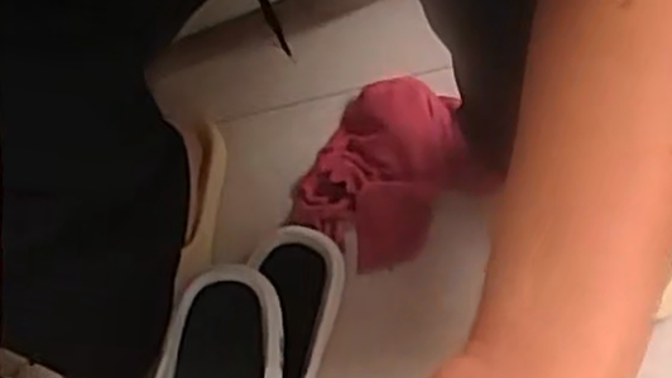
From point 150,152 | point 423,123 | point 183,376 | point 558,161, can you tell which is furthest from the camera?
point 423,123

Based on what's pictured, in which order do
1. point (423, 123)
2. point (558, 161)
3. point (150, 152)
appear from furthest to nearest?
1. point (423, 123)
2. point (150, 152)
3. point (558, 161)

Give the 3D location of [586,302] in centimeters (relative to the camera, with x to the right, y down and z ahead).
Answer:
(7.4, 3.3, 26.2)

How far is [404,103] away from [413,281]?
0.161 meters

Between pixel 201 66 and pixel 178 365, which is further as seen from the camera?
pixel 201 66

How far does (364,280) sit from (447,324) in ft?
0.286

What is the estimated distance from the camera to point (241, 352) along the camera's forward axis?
69.4cm

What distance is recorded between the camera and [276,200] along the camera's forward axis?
82.2cm

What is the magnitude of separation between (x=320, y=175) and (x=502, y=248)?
0.523 m

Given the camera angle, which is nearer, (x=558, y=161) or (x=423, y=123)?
(x=558, y=161)

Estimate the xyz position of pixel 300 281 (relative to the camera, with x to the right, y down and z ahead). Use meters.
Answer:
(-0.029, 0.076, 0.759)

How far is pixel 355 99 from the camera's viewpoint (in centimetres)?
82.8

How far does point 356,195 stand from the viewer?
802 millimetres

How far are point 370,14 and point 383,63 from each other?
1.91 inches

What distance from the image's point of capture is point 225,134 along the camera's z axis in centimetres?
82.7

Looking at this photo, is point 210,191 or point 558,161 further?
point 210,191

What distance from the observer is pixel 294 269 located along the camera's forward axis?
2.506 feet

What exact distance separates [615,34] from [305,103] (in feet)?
1.808

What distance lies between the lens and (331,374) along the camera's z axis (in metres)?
0.811

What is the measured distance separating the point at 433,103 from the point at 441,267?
14.7 cm

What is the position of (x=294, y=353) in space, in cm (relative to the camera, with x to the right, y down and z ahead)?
(-3.2, 13.1, 73.0)

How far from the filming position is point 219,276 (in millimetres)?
738

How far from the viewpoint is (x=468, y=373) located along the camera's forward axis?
0.268 metres
